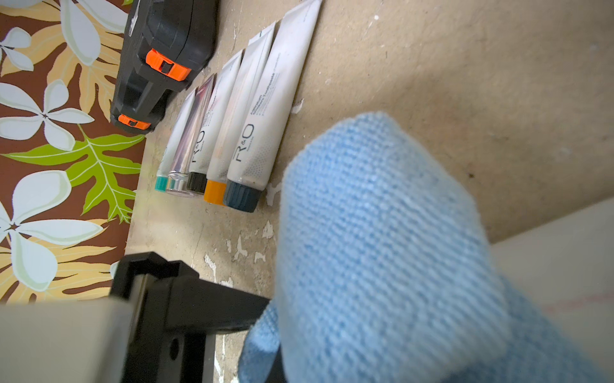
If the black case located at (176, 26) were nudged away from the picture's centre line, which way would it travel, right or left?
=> Left
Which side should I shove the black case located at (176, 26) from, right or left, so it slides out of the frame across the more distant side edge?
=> Left
